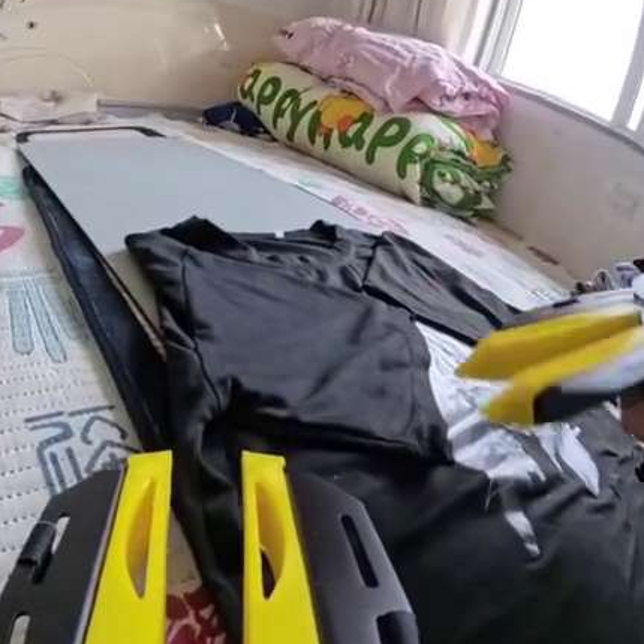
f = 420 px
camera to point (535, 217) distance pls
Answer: 230cm.
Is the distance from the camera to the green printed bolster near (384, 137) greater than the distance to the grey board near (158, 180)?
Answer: Yes.
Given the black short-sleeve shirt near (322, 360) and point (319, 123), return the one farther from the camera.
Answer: Point (319, 123).
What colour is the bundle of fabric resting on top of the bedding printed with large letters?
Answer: The bundle of fabric on top is pink.
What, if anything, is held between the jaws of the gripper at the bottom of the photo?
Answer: Nothing is visibly held between the jaws of that gripper, which are open.
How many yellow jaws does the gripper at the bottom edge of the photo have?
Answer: The gripper at the bottom edge has two yellow jaws.
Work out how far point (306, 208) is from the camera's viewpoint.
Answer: 104cm.
